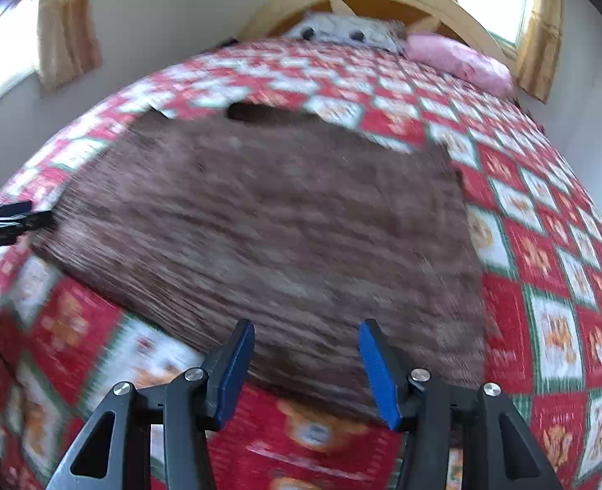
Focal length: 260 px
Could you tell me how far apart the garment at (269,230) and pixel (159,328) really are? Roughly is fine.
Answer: Roughly 4 inches in a straight line.
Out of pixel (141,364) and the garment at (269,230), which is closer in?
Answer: Looks like pixel (141,364).
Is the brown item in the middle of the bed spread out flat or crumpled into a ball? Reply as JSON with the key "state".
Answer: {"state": "spread out flat"}
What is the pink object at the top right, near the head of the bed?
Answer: It is a pillow.
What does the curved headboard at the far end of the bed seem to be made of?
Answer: The headboard seems to be made of wood.
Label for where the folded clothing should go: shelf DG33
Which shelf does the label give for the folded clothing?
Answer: The label gives shelf DG33.
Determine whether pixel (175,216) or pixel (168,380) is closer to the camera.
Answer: That would be pixel (168,380).
